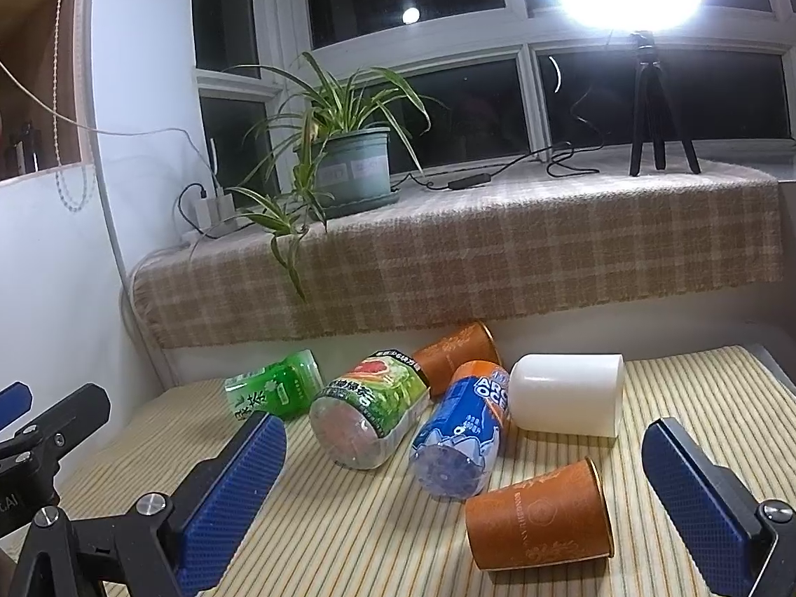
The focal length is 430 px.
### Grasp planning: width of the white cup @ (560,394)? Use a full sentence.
A grasp on the white cup @ (560,394) requires a jaw opening of about 70mm.

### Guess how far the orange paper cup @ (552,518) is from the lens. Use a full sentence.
From the lens, the orange paper cup @ (552,518) is about 225mm away.

